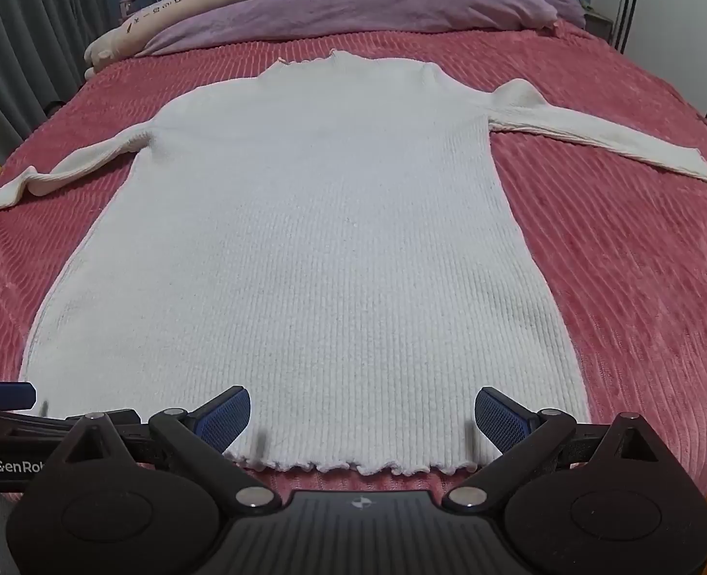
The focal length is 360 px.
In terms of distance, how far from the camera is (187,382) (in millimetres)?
191

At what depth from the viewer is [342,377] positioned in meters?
0.19

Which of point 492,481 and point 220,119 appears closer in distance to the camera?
point 492,481

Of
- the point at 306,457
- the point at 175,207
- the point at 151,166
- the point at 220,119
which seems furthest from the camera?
the point at 220,119

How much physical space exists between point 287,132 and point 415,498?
359 millimetres

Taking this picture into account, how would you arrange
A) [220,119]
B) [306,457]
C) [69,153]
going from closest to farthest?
[306,457]
[220,119]
[69,153]

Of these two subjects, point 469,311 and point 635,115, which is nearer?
point 469,311

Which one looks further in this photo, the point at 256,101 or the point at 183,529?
the point at 256,101

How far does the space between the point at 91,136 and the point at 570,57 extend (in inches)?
37.62

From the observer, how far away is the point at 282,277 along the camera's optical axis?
9.02 inches

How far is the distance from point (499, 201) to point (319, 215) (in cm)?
14.1

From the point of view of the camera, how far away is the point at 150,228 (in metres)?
0.27

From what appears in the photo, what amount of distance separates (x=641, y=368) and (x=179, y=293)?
12.50 inches

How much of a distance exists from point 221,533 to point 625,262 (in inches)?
12.38

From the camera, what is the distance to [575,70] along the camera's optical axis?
1.708 ft

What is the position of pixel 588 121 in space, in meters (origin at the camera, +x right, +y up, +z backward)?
(0.297, 0.217, -0.356)

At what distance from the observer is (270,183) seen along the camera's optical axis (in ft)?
0.95

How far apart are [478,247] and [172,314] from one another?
0.684 ft

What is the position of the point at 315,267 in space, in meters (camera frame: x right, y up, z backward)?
(-0.024, 0.013, -0.231)

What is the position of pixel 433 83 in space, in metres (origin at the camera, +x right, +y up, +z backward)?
(0.100, 0.262, -0.405)

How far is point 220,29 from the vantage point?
646mm

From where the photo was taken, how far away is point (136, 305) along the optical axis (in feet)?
0.74

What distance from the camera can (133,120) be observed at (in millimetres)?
454
